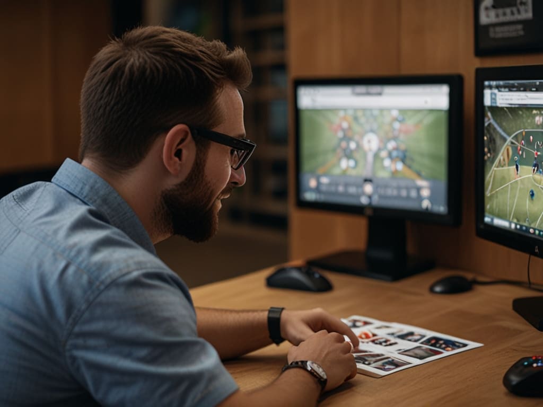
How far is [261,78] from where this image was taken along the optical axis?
6.46 m

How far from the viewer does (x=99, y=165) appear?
1224 mm

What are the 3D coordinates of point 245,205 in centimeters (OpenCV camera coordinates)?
(-24, 2, 662)

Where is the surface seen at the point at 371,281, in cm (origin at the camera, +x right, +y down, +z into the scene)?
(28, 22, 205)

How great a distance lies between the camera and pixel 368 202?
2166 millimetres

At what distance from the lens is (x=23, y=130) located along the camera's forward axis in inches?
217

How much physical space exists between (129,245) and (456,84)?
1150 mm

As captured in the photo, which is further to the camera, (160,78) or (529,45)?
(529,45)

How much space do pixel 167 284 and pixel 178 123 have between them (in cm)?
28

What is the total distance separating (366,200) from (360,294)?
0.35m

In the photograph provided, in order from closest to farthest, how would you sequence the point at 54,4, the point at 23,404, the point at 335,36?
1. the point at 23,404
2. the point at 335,36
3. the point at 54,4

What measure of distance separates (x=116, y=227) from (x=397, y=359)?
2.06 ft

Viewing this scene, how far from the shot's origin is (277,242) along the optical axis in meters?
6.01

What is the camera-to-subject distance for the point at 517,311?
5.65 ft

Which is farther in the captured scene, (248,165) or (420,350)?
(248,165)

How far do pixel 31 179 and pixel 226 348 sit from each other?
1.03m

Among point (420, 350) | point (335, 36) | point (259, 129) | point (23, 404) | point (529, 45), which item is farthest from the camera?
point (259, 129)

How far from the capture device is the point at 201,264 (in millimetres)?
5410

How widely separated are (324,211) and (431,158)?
43cm

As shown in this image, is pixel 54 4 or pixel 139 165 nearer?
pixel 139 165

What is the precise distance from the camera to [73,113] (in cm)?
580

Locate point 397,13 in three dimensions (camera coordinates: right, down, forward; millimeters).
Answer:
(391, -590, 2271)

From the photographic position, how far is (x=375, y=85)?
6.87 feet
